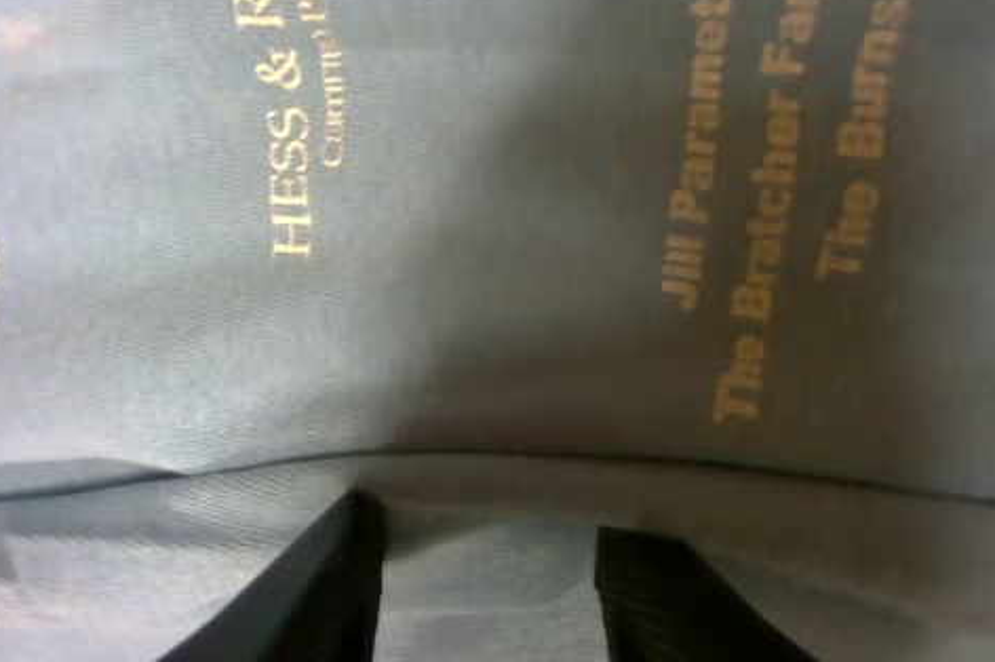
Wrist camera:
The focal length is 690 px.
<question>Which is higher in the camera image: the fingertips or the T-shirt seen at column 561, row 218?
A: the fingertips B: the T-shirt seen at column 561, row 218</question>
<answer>B</answer>
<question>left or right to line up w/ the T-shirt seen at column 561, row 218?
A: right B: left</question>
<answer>A</answer>
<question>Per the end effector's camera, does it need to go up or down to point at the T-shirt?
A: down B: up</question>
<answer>B</answer>
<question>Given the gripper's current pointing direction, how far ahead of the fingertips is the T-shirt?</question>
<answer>17 mm</answer>
